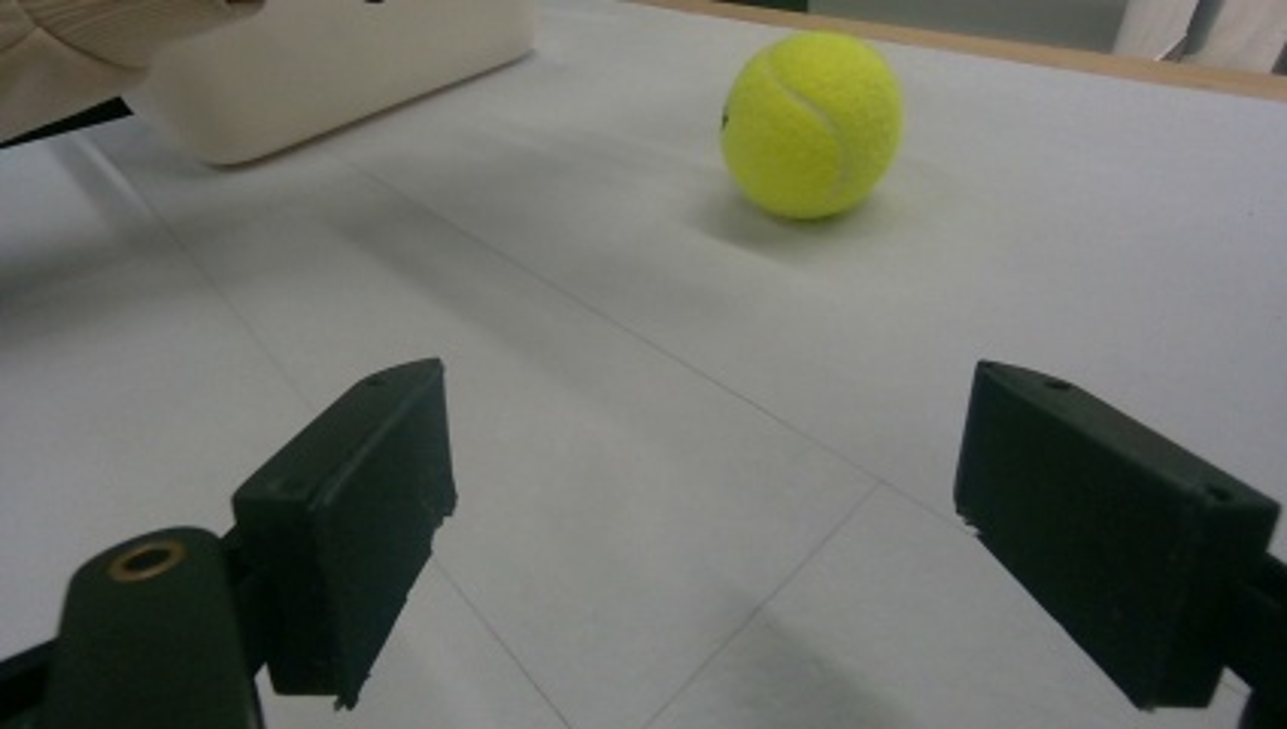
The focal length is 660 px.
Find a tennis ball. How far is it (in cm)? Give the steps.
Location: (811, 132)
Endpoints: (723, 126), (899, 126)
Size in pixels = 899 - 723 = 176 px
Real size ≈ 6.1 cm
Distance = focal length · real size / size in pixels = 660 · 6.1 / 176 = 22.9 cm
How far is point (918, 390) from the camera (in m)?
0.188
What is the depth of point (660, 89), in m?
0.389
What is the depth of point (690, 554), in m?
0.157
